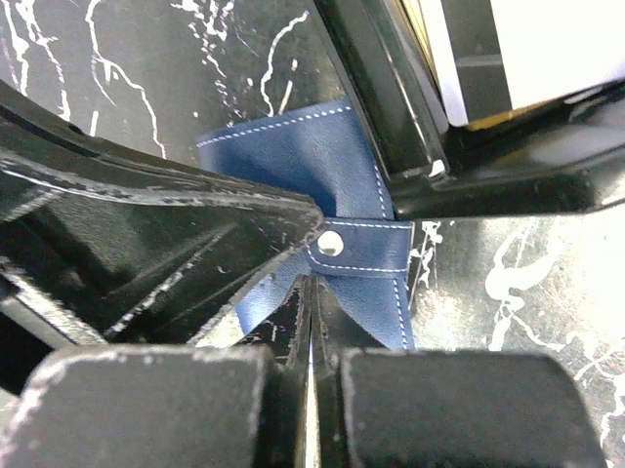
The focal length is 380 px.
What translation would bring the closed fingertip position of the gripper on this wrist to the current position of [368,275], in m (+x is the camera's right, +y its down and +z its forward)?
(0.022, -0.005, -0.002)

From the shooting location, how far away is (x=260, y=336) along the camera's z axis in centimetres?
8.8

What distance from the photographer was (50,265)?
0.306 feet

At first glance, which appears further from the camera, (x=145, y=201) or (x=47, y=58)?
(x=47, y=58)

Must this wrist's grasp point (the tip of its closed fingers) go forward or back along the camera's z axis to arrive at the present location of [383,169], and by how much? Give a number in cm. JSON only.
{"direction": "back", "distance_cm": 3.2}

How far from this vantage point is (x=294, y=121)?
14.2 centimetres

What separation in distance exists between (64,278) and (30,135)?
0.116 ft

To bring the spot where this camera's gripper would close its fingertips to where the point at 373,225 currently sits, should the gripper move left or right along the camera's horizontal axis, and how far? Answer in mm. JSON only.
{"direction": "right", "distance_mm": 23}

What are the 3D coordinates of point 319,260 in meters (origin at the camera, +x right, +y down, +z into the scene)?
(0.001, 0.009, 0.150)

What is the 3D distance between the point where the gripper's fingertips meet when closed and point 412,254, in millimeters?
44

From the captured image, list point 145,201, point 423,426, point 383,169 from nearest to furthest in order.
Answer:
point 423,426 < point 145,201 < point 383,169

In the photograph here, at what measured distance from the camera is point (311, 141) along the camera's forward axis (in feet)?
0.466

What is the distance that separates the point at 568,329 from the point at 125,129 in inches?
8.34

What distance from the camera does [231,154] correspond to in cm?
15.2

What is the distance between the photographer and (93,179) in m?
0.088

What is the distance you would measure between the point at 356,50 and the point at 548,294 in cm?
11.6

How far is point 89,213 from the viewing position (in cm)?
9.7

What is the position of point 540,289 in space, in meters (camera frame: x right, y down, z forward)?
(0.087, 0.020, 0.147)

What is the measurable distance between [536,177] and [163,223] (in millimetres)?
93

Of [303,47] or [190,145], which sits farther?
[190,145]

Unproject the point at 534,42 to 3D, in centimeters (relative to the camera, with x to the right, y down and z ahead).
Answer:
(6.1, -5.5, 10.6)

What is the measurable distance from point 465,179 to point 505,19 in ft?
0.172

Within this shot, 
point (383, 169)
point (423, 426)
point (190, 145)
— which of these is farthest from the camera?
point (190, 145)

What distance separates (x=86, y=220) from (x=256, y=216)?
0.048 m

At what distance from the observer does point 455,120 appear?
0.391 feet

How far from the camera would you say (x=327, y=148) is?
141mm

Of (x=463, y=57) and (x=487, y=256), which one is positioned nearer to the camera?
(x=463, y=57)
